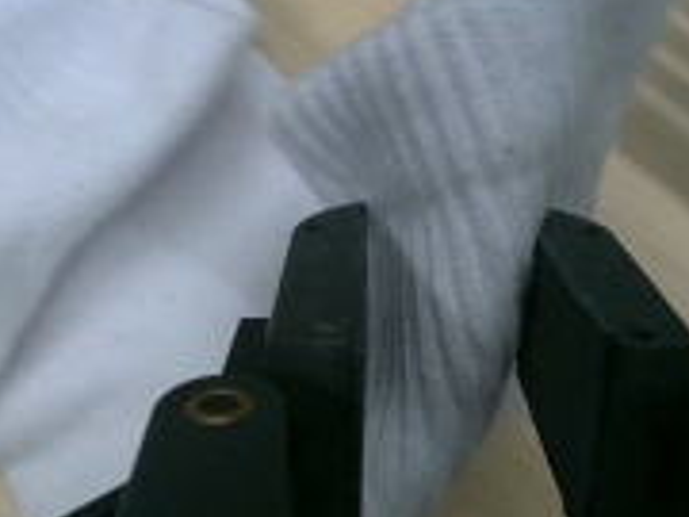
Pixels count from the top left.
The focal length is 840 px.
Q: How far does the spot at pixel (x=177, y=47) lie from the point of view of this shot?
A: 131 mm
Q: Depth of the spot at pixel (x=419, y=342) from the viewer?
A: 111 mm
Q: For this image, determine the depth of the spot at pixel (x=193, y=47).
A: 129 mm
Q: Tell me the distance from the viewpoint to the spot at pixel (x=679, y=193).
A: 149 mm
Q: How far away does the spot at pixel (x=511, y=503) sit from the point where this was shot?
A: 144 mm
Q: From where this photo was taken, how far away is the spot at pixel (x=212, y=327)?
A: 136 mm
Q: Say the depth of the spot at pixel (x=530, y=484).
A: 145 mm
